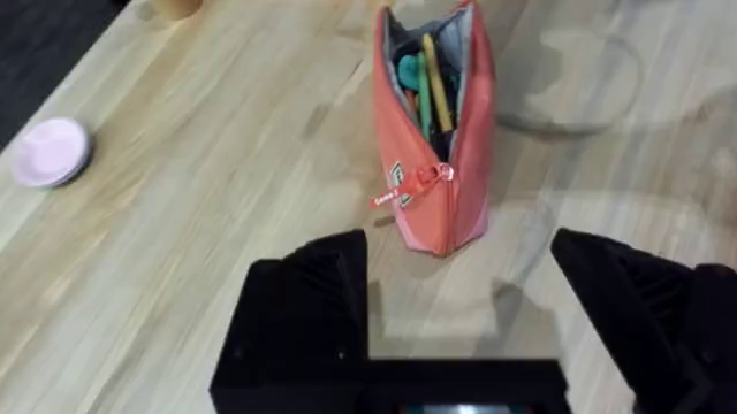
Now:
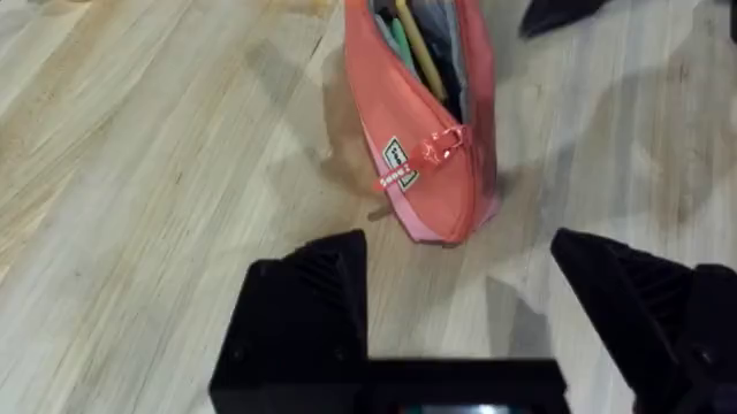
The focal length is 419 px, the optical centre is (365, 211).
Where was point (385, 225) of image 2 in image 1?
[387, 232]
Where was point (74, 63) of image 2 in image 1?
[165, 73]
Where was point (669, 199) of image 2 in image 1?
[657, 239]
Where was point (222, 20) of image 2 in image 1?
[282, 40]
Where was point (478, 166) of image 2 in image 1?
[454, 197]
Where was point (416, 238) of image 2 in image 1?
[410, 247]
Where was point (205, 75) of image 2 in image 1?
[262, 89]
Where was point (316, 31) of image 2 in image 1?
[357, 55]
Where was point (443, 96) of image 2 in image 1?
[448, 128]
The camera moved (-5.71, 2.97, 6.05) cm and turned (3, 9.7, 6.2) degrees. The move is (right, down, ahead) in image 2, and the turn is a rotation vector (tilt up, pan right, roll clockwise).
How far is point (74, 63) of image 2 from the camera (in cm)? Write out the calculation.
Same point in image 1: (165, 73)
Lens distortion: small
Without the rotation = (165, 73) rotated by (-3, -9.7, -6.2) degrees = (59, 112)
Disparity in y = 112 - 63 = 49 px
Pixels from centre = 112 - 211 = -99 px
Depth = (focal length * move down - pixels from centre * move ahead) / disparity = (419 * 2.97 - (-99) * 6.05) / 49 = (1244.43 - (-598.95)) / 49 = 1843.38 / 49 = 37.6 cm
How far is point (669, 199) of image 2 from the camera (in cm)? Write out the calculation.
Same point in image 1: (657, 239)
Lens distortion: small
Without the rotation = (657, 239) rotated by (-3, -9.7, -6.2) degrees = (565, 232)
Disparity in x = 565 - 669 = -104 px
Pixels from centre = 565 - 365 = 200 px
Depth = (focal length * move right - pixels from centre * move ahead) / disparity = (419 * (-5.71) - 200 * 6.05) / (-104) = (-2392.49 - 1210) / (-104) = -3602.49 / (-104) = 34.6 cm
